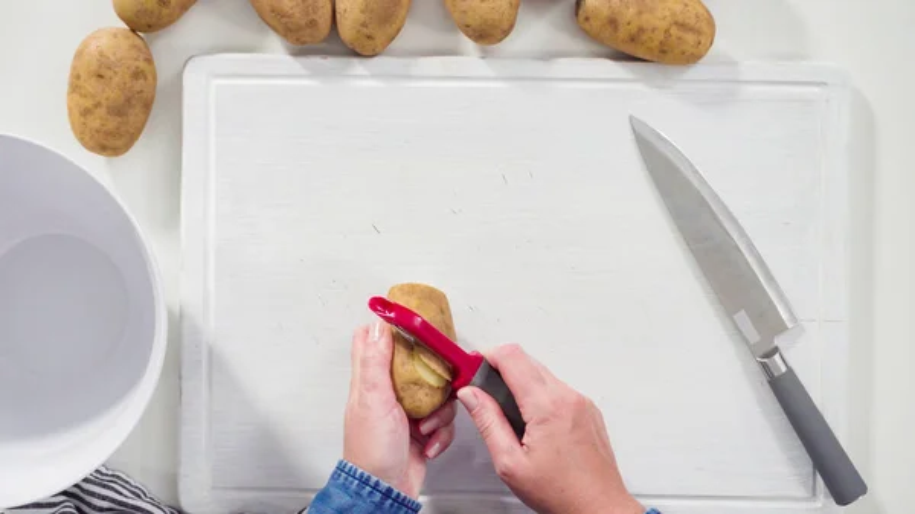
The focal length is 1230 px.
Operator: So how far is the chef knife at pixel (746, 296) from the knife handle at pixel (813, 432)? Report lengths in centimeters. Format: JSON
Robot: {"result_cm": 10.9}
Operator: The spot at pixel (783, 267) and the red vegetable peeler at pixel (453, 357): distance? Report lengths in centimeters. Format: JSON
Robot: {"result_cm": 26.7}
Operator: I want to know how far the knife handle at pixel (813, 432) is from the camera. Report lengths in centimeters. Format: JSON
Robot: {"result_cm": 89.2}
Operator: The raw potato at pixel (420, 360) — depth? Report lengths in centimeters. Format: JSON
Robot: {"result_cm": 83.4}
